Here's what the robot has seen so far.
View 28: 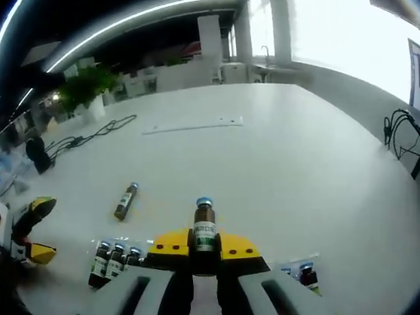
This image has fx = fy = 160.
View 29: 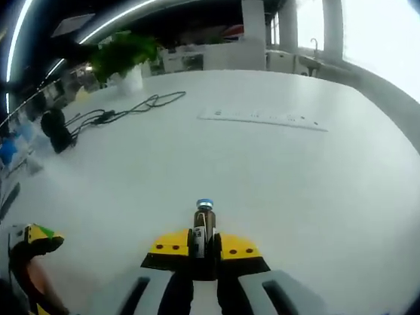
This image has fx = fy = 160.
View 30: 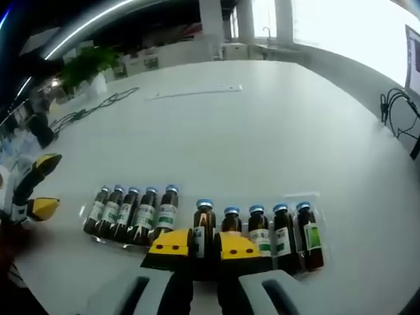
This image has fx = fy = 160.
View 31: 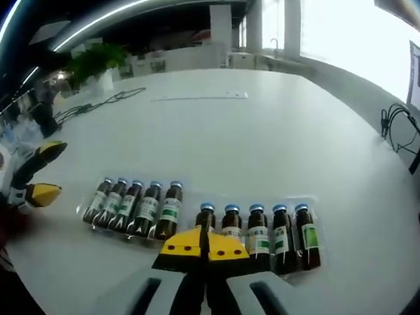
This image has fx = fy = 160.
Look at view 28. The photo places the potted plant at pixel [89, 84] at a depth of fifty-four centimetres.
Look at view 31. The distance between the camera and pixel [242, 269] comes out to six centimetres.
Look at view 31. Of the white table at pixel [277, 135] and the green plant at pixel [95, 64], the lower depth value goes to the white table.
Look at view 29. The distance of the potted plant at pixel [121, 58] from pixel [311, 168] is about seventy-three centimetres.
